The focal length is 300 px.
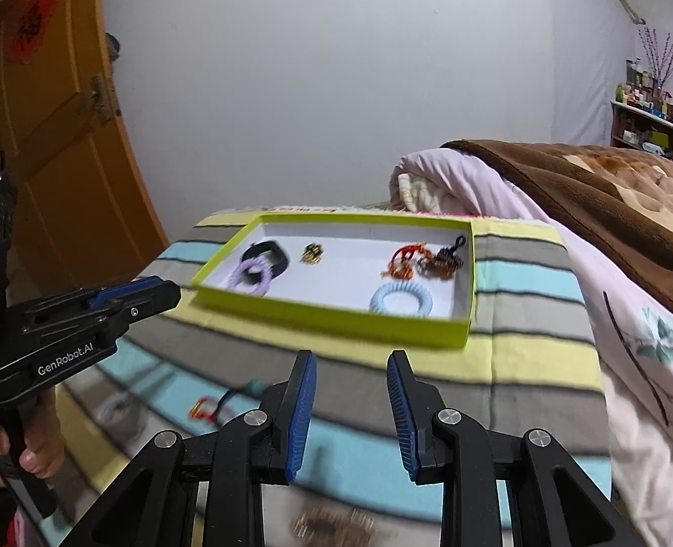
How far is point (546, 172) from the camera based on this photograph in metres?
0.46

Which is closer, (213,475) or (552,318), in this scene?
(213,475)

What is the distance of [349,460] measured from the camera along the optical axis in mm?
166

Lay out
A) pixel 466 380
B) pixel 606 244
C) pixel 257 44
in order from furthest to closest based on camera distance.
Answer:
pixel 257 44, pixel 606 244, pixel 466 380

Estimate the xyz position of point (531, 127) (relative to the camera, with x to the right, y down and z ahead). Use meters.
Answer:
(1.046, -0.810, 1.256)

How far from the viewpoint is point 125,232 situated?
37.46 inches

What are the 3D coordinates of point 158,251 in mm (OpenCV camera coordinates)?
(-681, -90, 1012)

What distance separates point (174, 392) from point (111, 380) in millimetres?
100

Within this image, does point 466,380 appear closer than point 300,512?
No

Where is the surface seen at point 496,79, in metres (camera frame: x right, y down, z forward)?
(0.766, -0.958, 1.100)

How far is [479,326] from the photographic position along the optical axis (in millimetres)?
232

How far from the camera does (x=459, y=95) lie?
3.748 feet

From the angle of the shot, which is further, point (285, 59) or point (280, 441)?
point (285, 59)

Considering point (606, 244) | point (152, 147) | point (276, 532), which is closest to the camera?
point (276, 532)

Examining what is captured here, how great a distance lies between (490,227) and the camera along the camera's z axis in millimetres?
341

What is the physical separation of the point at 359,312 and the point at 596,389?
7.97 inches

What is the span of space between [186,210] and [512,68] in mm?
1753

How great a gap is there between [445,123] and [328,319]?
1.32 meters

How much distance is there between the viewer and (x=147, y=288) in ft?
0.53

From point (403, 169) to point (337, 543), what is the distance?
28.31 inches

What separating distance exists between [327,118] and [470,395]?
1.22 metres

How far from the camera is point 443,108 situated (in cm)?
117.6

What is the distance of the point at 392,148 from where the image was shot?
126.7 centimetres
